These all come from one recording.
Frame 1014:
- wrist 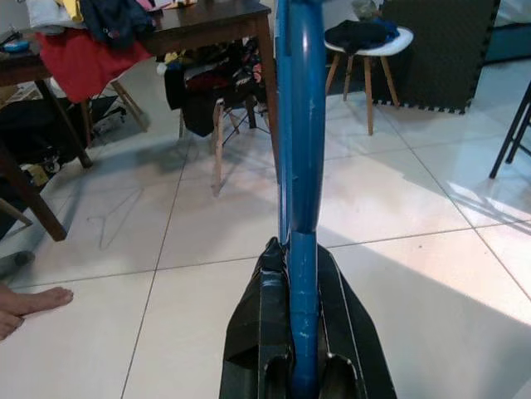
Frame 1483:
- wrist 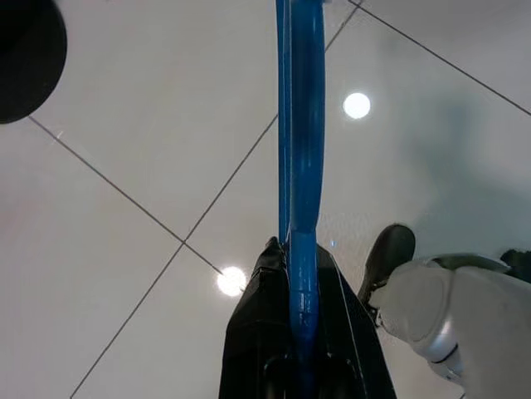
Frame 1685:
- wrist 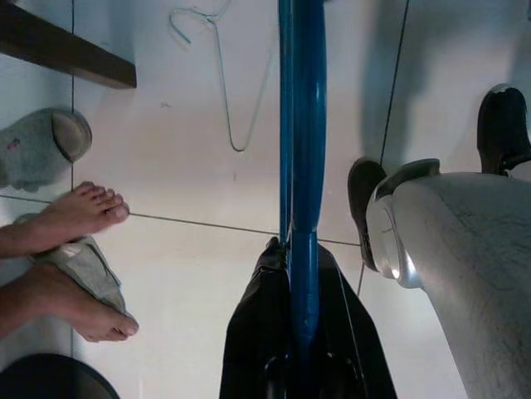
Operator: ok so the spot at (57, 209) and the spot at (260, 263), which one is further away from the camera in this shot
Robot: the spot at (57, 209)
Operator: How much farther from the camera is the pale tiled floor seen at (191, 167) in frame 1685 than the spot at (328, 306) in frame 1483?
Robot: 52.5 cm
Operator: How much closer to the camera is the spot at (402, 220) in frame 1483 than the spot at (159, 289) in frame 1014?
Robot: 53.9 cm
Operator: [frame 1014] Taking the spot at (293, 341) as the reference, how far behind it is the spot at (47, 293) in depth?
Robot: 105.6 cm
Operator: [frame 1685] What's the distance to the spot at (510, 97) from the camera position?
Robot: 51.5 cm
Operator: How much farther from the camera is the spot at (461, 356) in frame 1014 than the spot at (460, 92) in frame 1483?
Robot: 25.5 cm
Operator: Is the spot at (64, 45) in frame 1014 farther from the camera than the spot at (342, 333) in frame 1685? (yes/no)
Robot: yes
